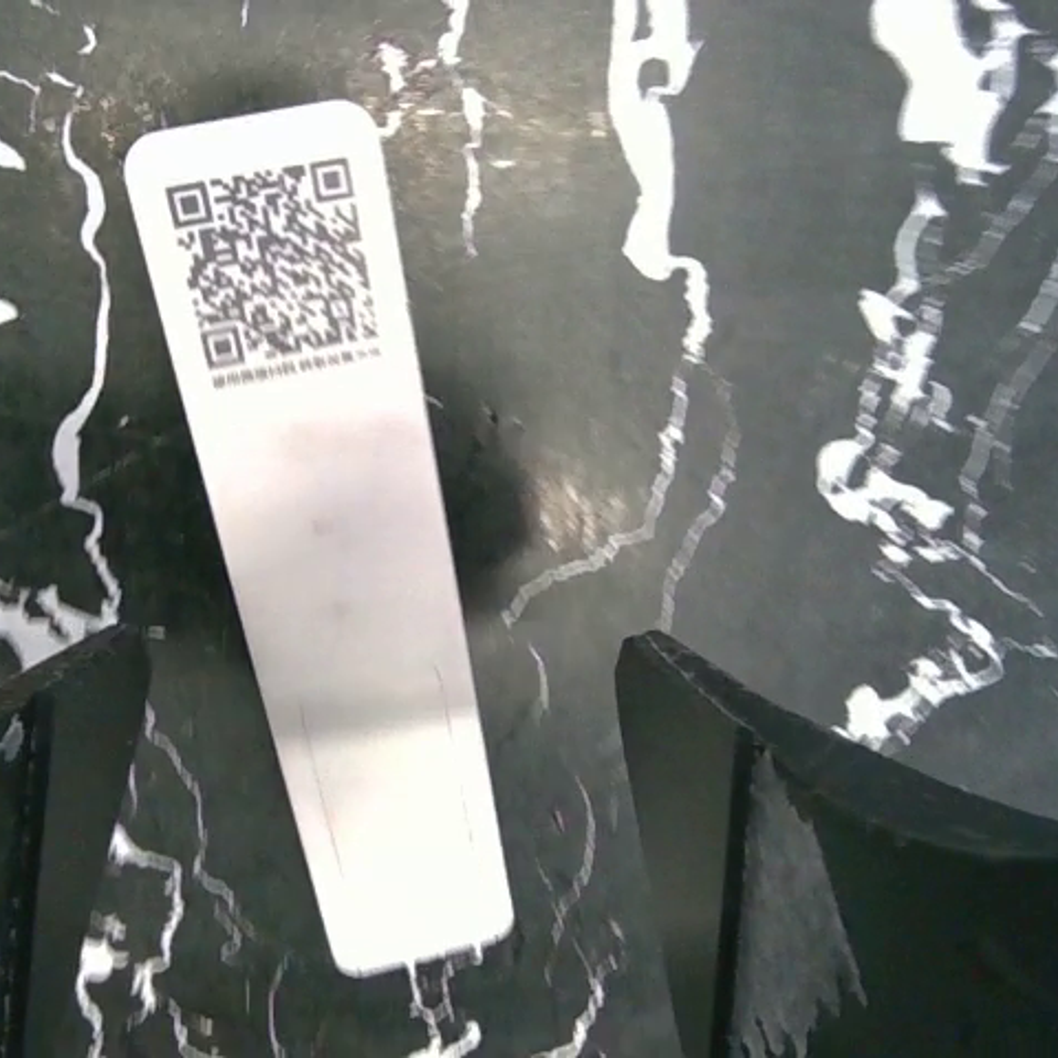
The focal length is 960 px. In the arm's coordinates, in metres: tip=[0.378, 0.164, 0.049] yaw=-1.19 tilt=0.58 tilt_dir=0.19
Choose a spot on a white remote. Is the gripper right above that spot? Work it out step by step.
White remote: at (258, 192)
Spot straight below the gripper: (373, 634)
Gap right in the image: about -0.015 m
Gap up in the image: about 0.067 m
Image right, in the arm's axes = (cos(yaw), sin(yaw)) = (cos(-1.19), sin(-1.19)) = (0.372, -0.928)
Image up, in the arm's axes = (-sin(yaw), cos(yaw)) = (0.928, 0.372)
Move = gap right * image right + gap up * image up = -0.015 * (0.372, -0.928) + 0.067 * (0.928, 0.372) = (0.057, 0.039) m
Target = tip + move = (0.378, 0.164) + (0.057, 0.039) = (0.435, 0.203) m
Length of the move = sqrt(0.057^2 + 0.039^2) = 0.069 m
Lined up (within 0.02 m)? 0.069 >= 0.02, so no
